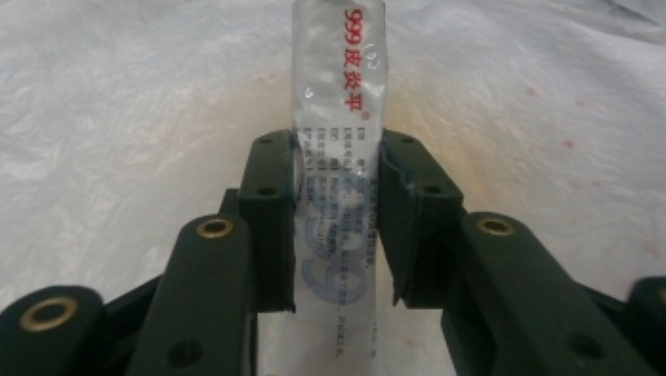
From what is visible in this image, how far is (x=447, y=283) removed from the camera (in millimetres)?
82

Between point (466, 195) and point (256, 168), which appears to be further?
point (466, 195)

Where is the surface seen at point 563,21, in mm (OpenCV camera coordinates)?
(145, -105, 269)

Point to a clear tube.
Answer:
(336, 144)

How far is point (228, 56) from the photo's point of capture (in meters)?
0.209

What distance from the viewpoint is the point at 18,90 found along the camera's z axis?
0.175 meters

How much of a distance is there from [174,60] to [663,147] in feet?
0.788

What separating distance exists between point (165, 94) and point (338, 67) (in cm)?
12.8

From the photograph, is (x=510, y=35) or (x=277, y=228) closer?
(x=277, y=228)

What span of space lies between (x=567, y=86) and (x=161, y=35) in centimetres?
21.7

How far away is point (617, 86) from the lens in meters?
0.233

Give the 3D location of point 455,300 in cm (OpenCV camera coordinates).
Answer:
(2.3, 2.1, 7.9)

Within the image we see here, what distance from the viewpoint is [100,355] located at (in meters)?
0.058

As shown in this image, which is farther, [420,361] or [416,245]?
[420,361]

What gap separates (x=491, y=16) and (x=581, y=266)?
172 millimetres

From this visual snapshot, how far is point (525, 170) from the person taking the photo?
185 millimetres

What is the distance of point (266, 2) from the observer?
240 mm

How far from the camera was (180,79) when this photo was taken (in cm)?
19.3
